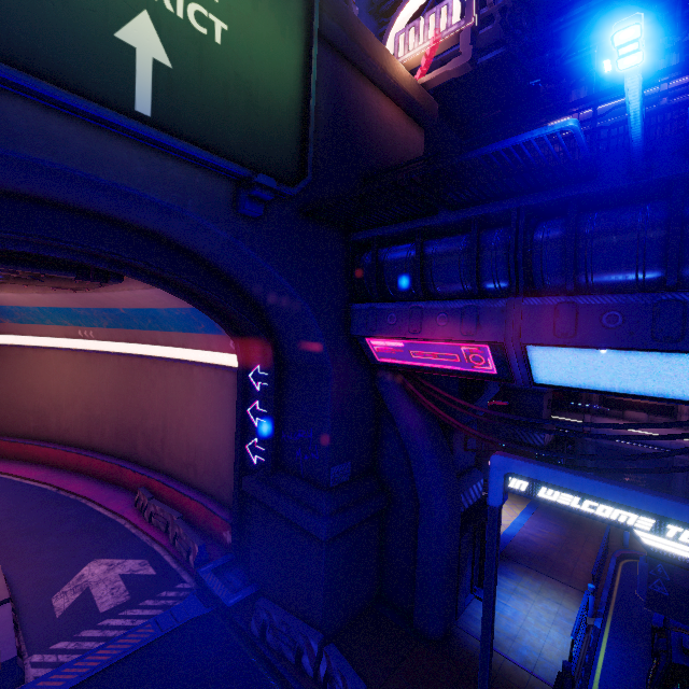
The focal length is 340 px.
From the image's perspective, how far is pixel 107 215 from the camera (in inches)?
317

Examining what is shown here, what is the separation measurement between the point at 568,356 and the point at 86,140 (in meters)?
9.96

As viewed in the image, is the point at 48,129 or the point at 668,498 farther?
the point at 48,129

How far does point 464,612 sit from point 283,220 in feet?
46.1

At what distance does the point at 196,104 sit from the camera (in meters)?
6.60

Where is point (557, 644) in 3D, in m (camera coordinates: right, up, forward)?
(6.65, -9.38, 10.78)

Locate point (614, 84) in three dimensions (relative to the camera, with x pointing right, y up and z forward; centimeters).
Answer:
(1978, 1907, 2527)

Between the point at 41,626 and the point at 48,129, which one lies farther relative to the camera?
the point at 41,626

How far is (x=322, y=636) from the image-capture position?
9672 mm

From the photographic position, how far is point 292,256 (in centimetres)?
927

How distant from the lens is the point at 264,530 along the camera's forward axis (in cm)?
1226

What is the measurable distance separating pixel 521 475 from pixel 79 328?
25.0 meters

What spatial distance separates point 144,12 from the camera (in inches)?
232

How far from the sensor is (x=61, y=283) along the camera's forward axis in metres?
13.4

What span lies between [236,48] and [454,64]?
8.62 metres

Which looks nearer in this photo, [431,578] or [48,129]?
[48,129]

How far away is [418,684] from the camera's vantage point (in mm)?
9352

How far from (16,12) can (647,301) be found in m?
10.7

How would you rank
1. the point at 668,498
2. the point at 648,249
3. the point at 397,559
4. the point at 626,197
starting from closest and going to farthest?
the point at 668,498 → the point at 648,249 → the point at 626,197 → the point at 397,559

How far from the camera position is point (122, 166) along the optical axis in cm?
633

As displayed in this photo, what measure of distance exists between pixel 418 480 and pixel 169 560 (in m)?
11.0

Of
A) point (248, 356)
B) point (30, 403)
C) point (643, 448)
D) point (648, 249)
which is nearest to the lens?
point (648, 249)

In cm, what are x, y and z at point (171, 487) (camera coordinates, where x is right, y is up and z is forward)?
(-882, -728, 1759)
